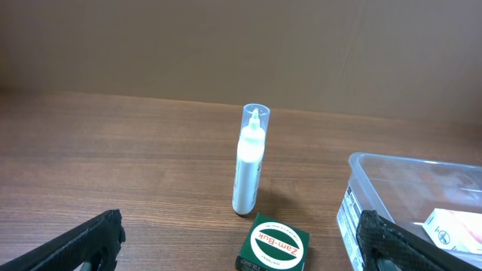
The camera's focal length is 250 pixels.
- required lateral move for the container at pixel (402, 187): Right
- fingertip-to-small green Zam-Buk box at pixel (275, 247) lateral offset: Right: 3.6 cm
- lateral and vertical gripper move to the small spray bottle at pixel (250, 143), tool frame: Right: 1.0 cm; down: 5.5 cm
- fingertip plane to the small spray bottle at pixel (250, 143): 17.0 cm
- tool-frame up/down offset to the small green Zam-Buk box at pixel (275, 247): Down: 14.4 cm
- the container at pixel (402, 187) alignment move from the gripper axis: Right: 20.5 cm; down: 12.2 cm
